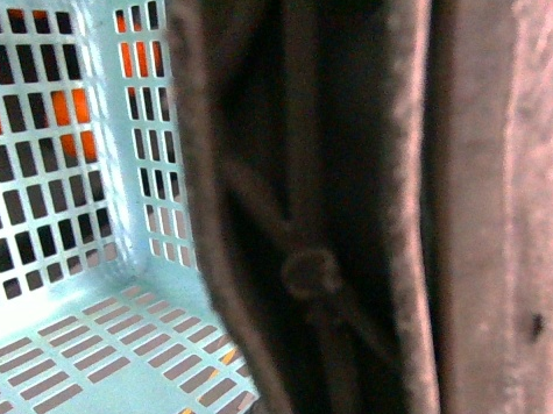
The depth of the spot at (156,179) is 0.338 m.
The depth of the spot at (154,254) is 0.358 m.
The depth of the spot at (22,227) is 0.309 m.
